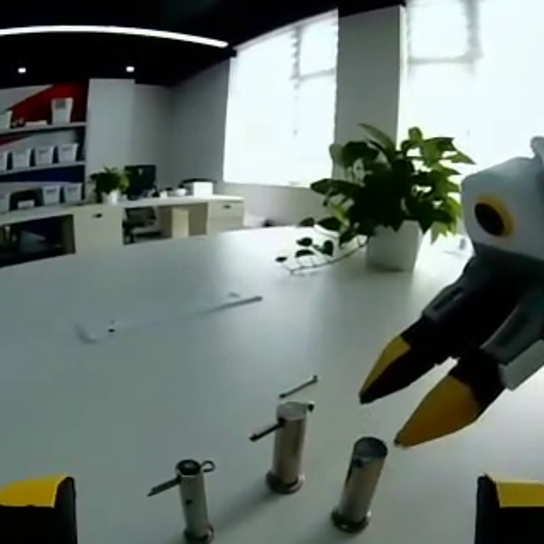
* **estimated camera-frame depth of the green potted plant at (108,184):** 292.0 cm
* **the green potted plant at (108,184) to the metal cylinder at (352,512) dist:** 339.2 cm
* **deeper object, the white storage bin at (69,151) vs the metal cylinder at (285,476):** the white storage bin
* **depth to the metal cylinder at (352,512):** 19.4 cm
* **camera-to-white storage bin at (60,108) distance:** 377.4 cm
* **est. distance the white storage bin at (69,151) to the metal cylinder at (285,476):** 531.2 cm
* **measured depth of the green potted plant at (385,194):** 75.7 cm
